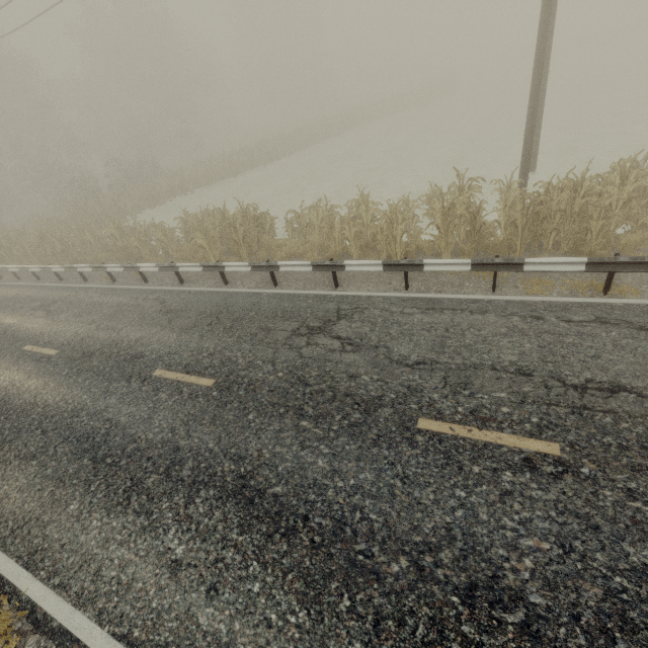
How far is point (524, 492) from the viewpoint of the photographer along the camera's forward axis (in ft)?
12.6

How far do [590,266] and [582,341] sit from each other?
1.68 metres

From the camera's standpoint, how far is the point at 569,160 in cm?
1504

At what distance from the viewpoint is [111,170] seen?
3009cm

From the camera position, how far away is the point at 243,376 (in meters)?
6.61

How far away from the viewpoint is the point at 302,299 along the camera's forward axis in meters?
8.73

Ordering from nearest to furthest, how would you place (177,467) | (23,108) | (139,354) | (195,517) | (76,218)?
1. (195,517)
2. (177,467)
3. (139,354)
4. (76,218)
5. (23,108)

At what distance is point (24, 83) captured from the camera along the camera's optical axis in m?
32.1

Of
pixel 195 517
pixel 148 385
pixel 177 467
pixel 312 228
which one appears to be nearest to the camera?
pixel 195 517

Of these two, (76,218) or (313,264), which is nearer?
(313,264)

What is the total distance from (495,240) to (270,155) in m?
26.9

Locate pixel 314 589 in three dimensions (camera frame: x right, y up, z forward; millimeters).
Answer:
(-107, -2946, 3592)

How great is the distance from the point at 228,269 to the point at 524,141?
33.4 ft

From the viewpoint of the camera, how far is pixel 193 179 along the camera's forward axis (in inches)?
1160

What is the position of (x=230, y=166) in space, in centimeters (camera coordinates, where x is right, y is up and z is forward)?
(-806, 1355, 2789)

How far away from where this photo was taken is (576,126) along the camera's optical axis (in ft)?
63.4

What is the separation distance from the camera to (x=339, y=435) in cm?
501

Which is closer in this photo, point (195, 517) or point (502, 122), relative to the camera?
point (195, 517)

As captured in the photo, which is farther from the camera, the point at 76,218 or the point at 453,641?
the point at 76,218
